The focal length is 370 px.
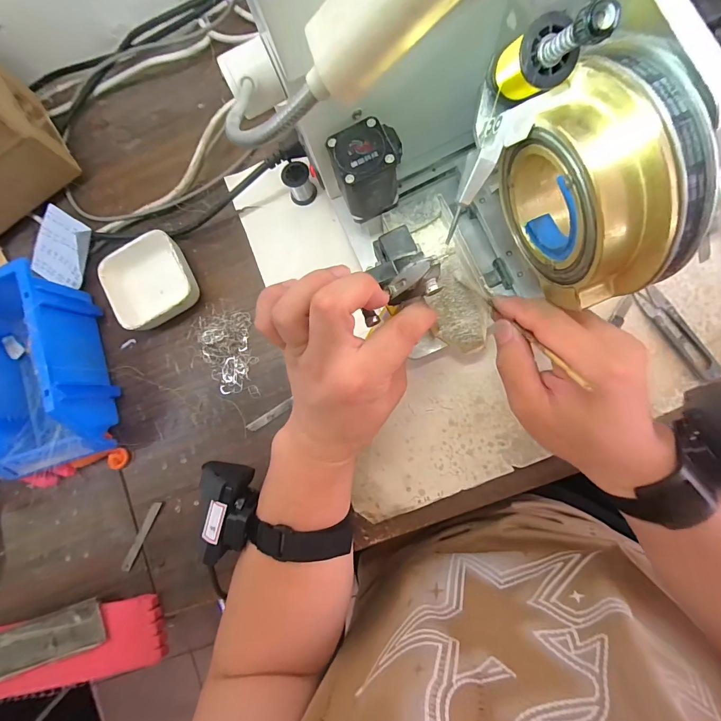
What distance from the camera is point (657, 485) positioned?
0.238m

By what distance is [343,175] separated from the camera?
266mm

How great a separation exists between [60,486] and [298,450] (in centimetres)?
30.8

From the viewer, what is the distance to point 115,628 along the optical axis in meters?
0.362

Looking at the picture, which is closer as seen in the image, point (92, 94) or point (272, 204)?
point (272, 204)

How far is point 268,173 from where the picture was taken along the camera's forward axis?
382 mm

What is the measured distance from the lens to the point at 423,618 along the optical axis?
0.952 ft

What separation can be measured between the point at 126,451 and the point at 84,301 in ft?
0.533

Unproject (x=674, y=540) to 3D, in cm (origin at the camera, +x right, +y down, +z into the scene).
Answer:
(22.0, 12.6, 26.1)

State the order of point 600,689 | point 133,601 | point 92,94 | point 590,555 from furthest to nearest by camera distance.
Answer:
point 92,94 → point 133,601 → point 590,555 → point 600,689

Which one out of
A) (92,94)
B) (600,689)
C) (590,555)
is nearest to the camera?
(600,689)

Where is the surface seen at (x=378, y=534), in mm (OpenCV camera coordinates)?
(17, 163, 348)

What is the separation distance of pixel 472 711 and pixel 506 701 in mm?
23

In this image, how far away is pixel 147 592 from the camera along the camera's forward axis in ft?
1.238

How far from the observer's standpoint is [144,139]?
0.417 m

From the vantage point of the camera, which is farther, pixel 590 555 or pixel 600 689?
pixel 590 555

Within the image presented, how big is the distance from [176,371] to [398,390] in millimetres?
257

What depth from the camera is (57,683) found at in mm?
364

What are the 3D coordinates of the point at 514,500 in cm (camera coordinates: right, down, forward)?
(16.4, 14.9, 39.7)

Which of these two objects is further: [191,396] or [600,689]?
[191,396]

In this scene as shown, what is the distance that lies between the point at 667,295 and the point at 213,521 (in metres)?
0.436

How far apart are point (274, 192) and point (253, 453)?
0.268m

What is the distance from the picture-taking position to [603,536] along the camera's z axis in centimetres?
36.7
